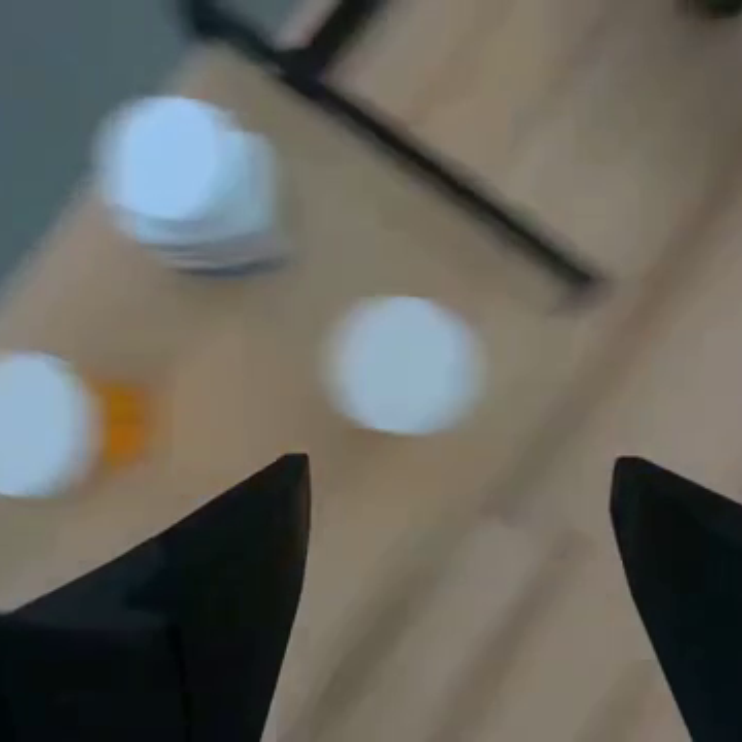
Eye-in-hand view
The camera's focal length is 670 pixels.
Q: A list of the two items meant to run from left to right was accidentally written right to left. Which item heads that mistaken list, the white bottle near <186, 167> or the white cap near <17, 423>?
A: The white bottle.
Q: Which way should a wrist camera swing, right or left, to re-center its view from the white bottle near <186, 167> to the white cap near <17, 423>?
A: Left.
Q: If the items were numbered upward starting from the bottom of the picture, which of the white cap near <17, 423> or the white bottle near <186, 167> gets the larger number?
A: The white bottle.
